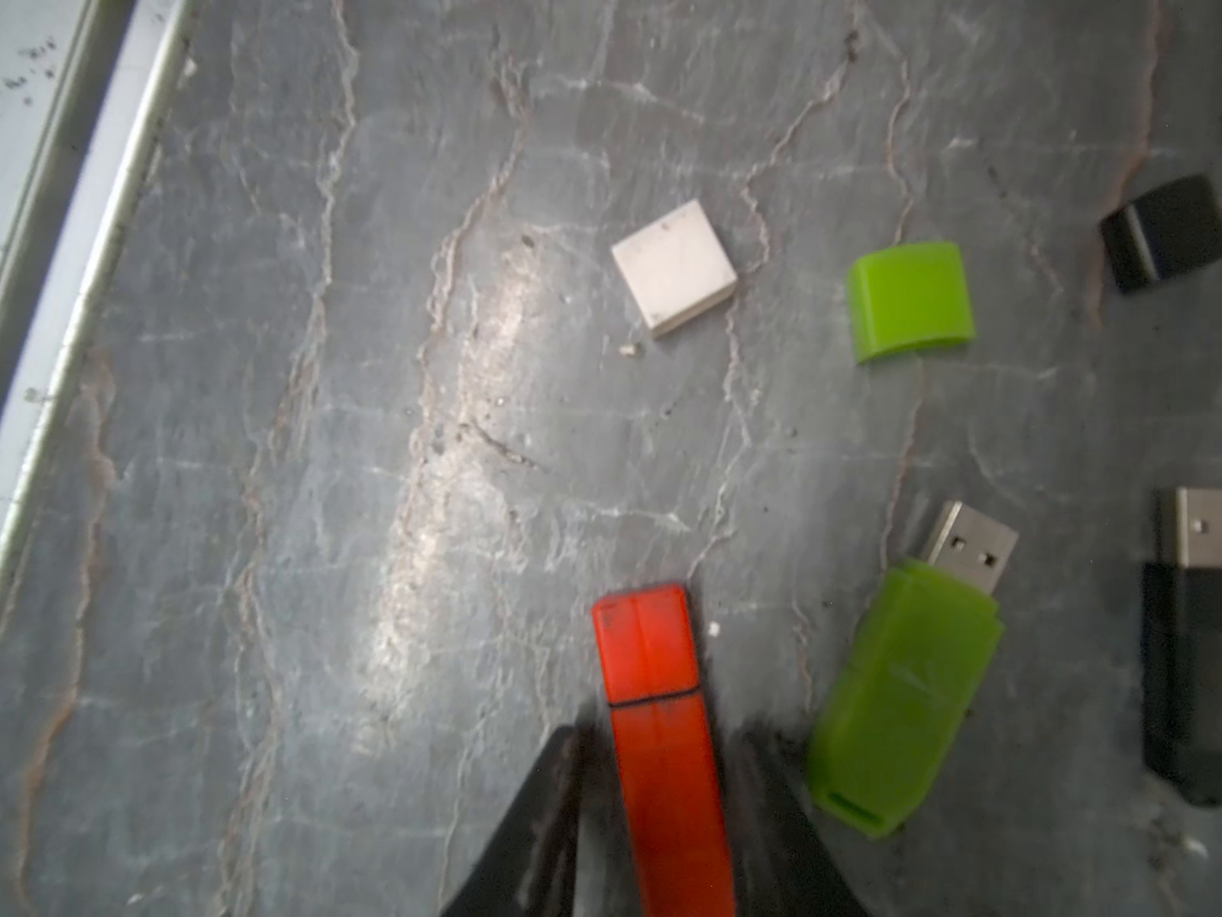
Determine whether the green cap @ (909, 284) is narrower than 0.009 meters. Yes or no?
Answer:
no
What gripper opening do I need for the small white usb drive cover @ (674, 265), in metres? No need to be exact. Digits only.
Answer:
0.02
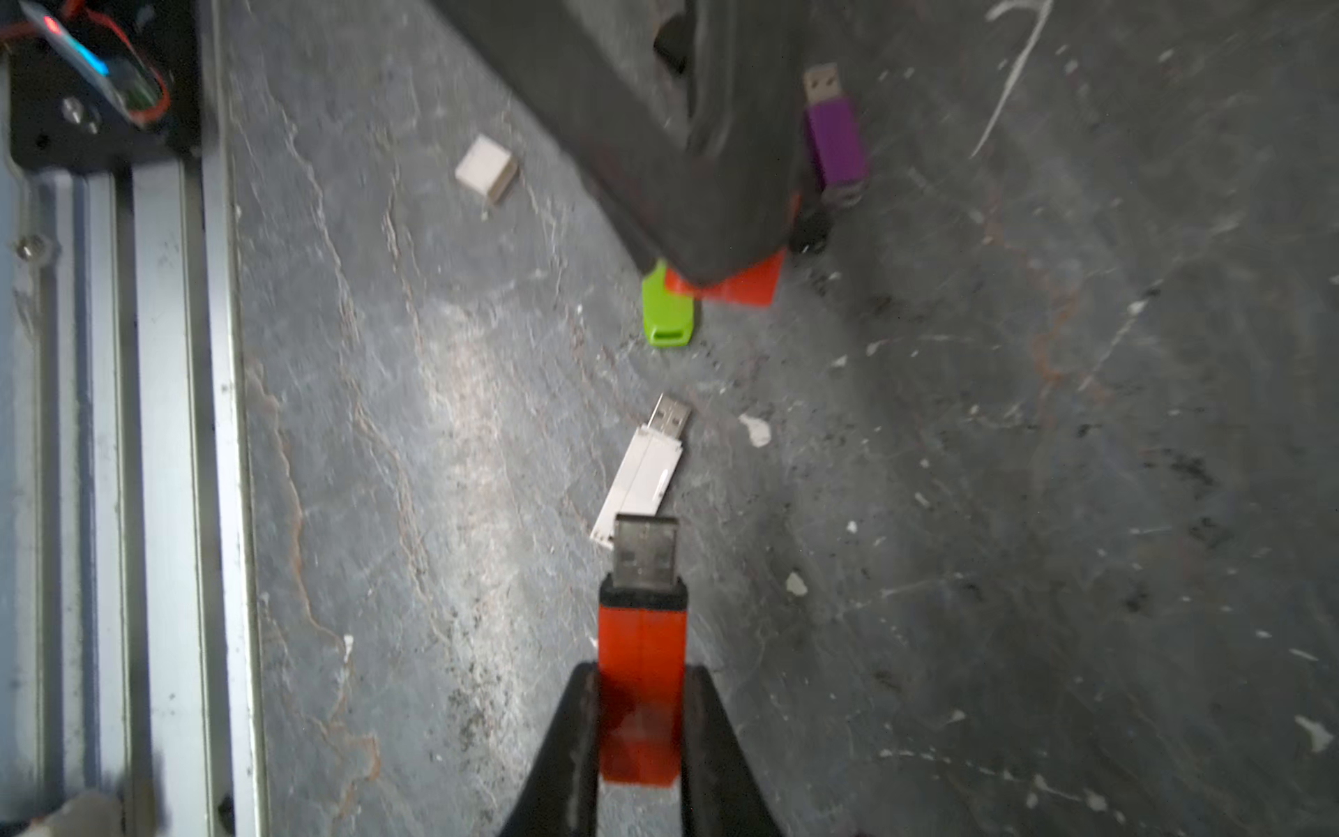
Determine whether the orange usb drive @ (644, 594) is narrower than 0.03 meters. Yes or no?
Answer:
yes
